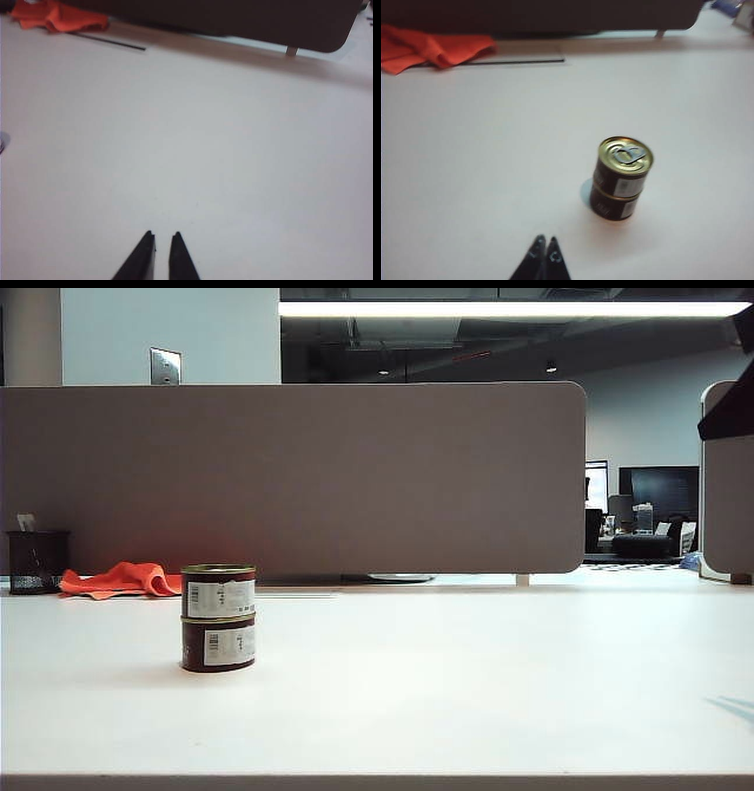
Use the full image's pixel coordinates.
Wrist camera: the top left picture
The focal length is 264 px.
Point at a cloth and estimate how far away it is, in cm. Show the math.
Location: (55, 16)
Opposite edges: (11, 16), (107, 16)
Size in pixels = 107 - 11 = 96 px
Physical size ≈ 26.4 cm
Depth = focal length * physical size / size in pixels = 264 * 26.4 / 96 = 72.6 cm
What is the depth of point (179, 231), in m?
0.278
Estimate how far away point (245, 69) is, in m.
0.574
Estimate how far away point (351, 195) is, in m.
0.328
